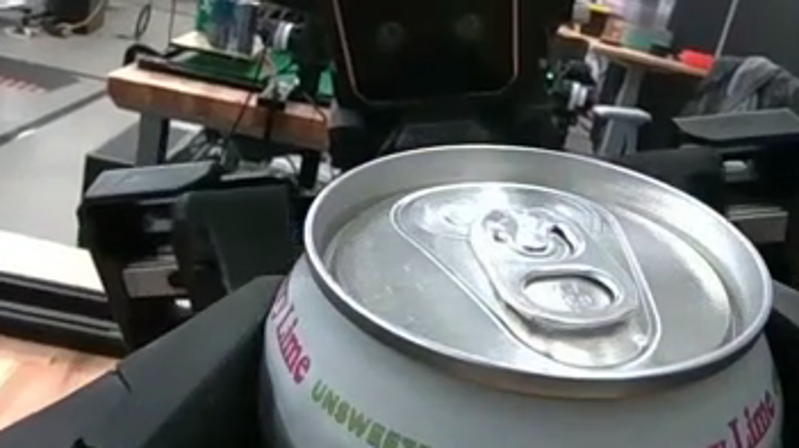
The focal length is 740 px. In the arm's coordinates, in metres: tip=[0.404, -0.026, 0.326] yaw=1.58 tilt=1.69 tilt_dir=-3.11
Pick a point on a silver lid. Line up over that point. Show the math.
Silver lid: at (522, 264)
Spot straight below the gripper: (507, 311)
Gap right in the picture ≈ -0.003 m
Gap up in the picture ≈ -0.017 m (measured in the arm's xy plane; from this camera angle, the point appears above the landing spot)
Picture right, in the arm's axes = (cos(yaw), sin(yaw)) = (cos(1.58), sin(1.58)) = (-0.009, 1.000)
Picture up, in the arm's axes = (-sin(yaw), cos(yaw)) = (-1.000, -0.009)
Move = gap right × picture right + gap up × picture up = -0.003 × (-0.009, 1.000) + (-0.017) × (-1.000, -0.009) = (0.017, -0.003) m
New position = tip + move = (0.404, -0.026) + (0.017, -0.003) = (0.421, -0.029) m
Length of the move = √(0.017² + (-0.003)²) = 0.017 m
Lined up before moving (within 0.02 m)? 0.017 < 0.02, so yes
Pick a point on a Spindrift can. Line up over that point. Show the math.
Spindrift can: at (522, 390)
Spot straight below the gripper: (507, 311)
Gap right in the picture ≈ -0.003 m
Gap up in the picture ≈ -0.037 m
Picture right, in the arm's axes = (cos(yaw), sin(yaw)) = (cos(1.58), sin(1.58)) = (-0.009, 1.000)
Picture up, in the arm's axes = (-sin(yaw), cos(yaw)) = (-1.000, -0.009)
Move = gap right × picture right + gap up × picture up = -0.003 × (-0.009, 1.000) + (-0.037) × (-1.000, -0.009) = (0.037, -0.003) m
New position = tip + move = (0.404, -0.026) + (0.037, -0.003) = (0.441, -0.029) m
Length of the move = √(0.037² + (-0.003)²) = 0.037 m
Lined up before moving (within 0.02 m)? 0.037 ≥ 0.02, so no
